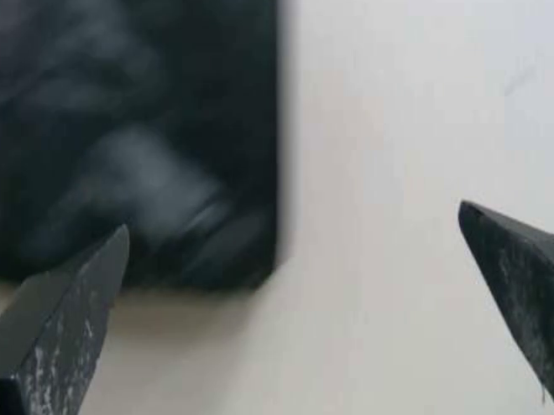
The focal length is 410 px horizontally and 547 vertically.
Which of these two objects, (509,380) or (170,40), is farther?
(509,380)

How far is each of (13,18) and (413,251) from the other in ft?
1.441

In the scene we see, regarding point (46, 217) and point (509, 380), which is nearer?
point (46, 217)

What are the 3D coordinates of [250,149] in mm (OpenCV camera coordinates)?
(-25, -41, 381)

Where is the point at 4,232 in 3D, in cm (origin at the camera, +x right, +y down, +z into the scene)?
(-25.1, 1.8, 36.5)

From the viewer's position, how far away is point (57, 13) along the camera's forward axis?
1.160 feet

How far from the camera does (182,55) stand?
367mm

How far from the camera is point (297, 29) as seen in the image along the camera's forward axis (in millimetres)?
417

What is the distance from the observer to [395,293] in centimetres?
46.9

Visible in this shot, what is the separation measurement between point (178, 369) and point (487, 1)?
452 millimetres

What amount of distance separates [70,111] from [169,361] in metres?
0.233

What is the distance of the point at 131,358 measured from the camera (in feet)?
1.511

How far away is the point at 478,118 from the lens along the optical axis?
443mm

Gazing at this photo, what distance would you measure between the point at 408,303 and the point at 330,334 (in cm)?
9.3

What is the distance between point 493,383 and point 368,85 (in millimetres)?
305

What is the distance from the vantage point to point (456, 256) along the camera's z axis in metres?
0.466

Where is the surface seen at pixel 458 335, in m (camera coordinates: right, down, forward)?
(0.210, 0.111, 0.481)

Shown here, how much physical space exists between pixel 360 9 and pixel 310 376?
31.0cm

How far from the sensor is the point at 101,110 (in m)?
0.363

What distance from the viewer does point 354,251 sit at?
458mm
